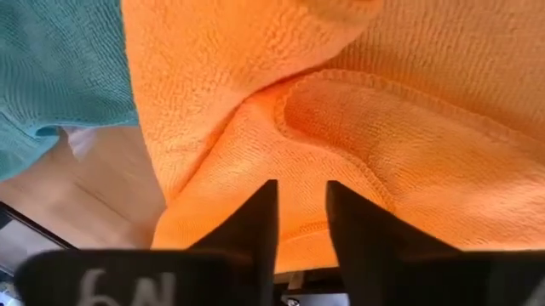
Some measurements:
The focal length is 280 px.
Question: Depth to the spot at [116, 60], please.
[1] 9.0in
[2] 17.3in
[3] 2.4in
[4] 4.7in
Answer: 4

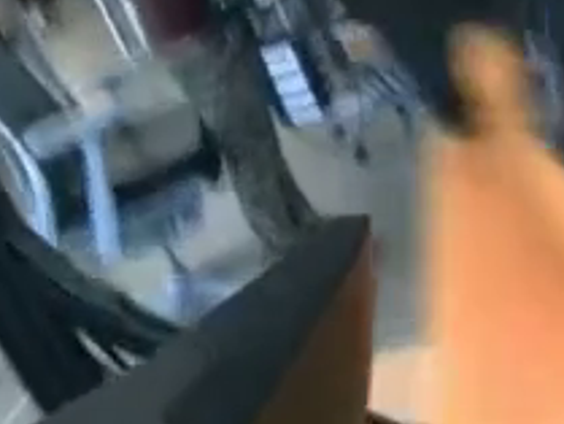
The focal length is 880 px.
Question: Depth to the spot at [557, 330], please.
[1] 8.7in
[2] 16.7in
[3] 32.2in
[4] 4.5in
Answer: 4

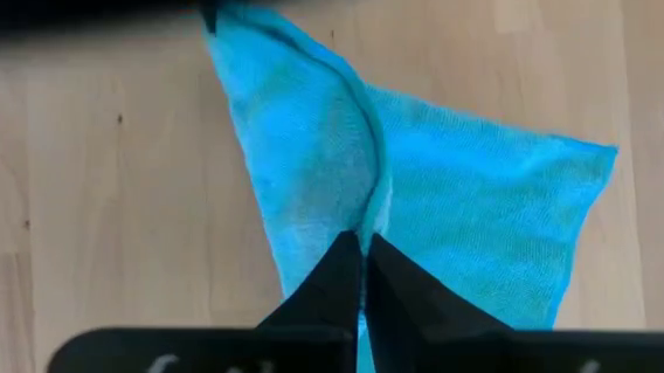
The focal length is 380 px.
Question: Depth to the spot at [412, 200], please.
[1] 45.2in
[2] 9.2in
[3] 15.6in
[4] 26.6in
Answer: 2

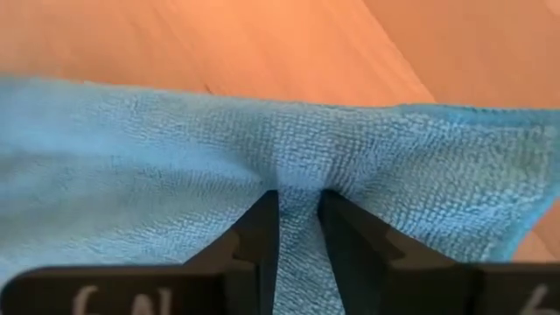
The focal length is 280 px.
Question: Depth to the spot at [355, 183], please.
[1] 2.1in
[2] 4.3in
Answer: 2

